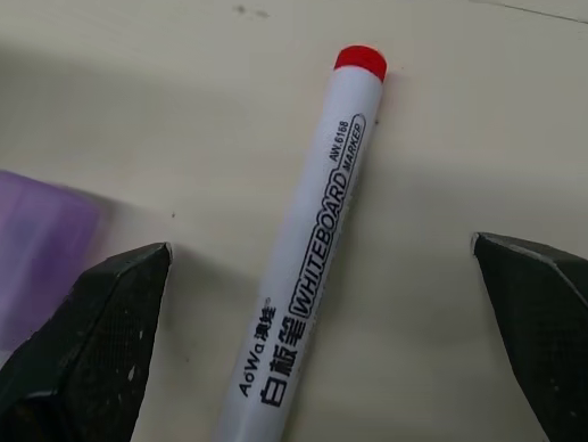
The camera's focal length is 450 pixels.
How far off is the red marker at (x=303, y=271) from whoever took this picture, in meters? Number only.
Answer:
0.097
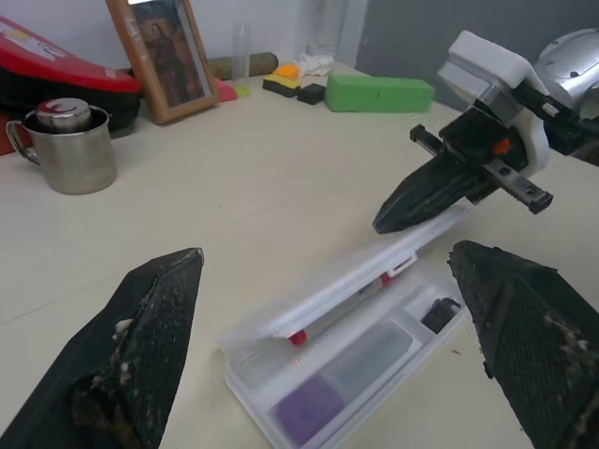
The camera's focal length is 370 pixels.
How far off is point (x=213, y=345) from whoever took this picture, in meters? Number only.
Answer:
0.269
